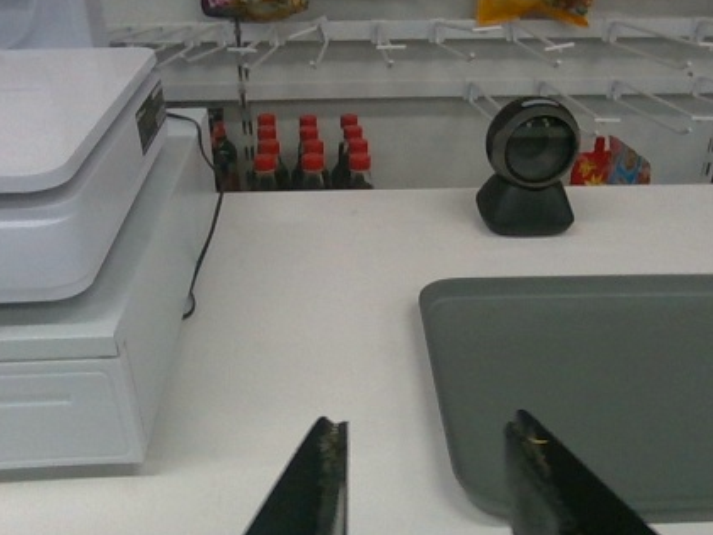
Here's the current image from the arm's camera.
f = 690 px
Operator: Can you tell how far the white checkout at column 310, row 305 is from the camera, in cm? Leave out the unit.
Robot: 58.0
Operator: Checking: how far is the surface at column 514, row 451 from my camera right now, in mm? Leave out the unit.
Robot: 97
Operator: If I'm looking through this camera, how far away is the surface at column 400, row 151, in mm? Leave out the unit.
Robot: 1231
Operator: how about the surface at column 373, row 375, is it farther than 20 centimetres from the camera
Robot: Yep.
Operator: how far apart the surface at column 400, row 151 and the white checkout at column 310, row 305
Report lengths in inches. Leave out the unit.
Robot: 27.7
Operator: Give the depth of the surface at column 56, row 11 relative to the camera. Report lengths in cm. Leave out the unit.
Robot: 61.6
